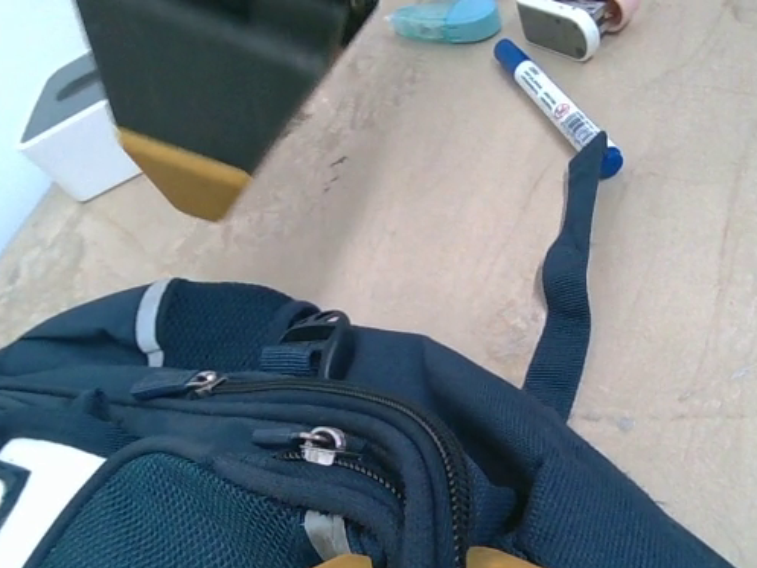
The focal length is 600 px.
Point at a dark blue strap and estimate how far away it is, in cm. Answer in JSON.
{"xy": [556, 366], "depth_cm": 23.5}
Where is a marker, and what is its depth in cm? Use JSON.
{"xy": [579, 130], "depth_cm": 29.5}
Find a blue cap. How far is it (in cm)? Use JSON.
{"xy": [509, 54], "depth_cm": 34.8}
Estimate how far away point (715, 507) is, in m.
0.194
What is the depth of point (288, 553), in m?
0.132
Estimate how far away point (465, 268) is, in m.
0.291
